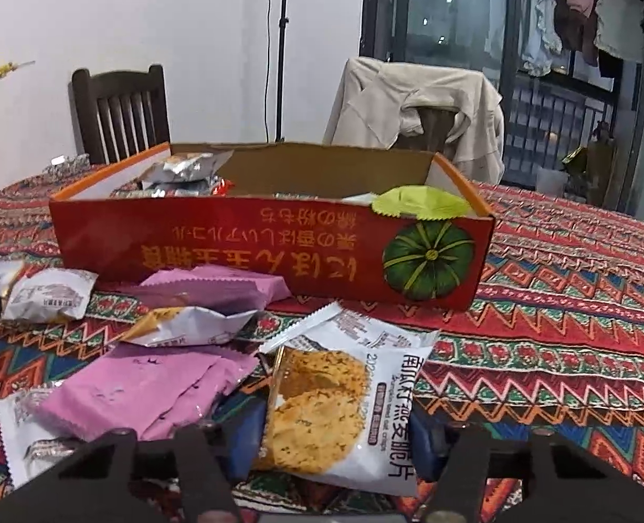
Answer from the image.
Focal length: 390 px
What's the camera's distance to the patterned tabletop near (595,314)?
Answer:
Roughly 26.4 centimeters.
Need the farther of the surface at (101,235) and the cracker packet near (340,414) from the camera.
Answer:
The surface at (101,235).
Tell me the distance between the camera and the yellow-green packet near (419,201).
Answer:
Roughly 23.0 centimeters.
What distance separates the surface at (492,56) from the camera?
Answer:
Roughly 172.6 centimeters.
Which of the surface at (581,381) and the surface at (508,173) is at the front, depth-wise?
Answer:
The surface at (581,381).
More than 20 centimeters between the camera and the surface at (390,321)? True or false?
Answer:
True.
